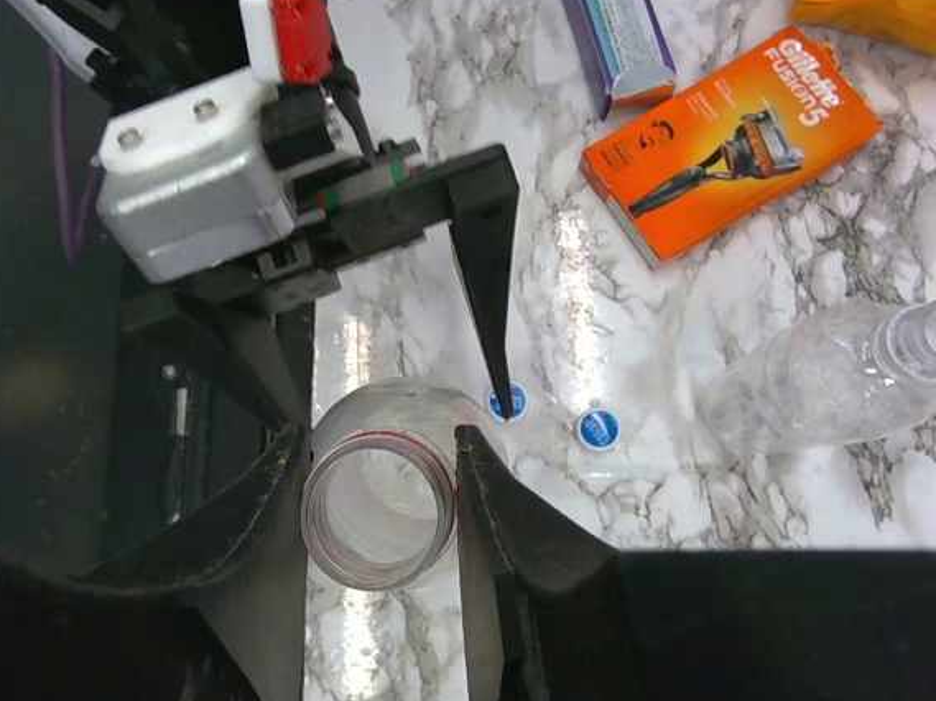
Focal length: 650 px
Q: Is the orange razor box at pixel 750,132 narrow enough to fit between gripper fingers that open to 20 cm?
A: yes
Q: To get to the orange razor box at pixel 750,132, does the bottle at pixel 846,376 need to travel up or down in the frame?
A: up
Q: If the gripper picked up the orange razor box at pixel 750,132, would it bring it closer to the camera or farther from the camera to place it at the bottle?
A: closer
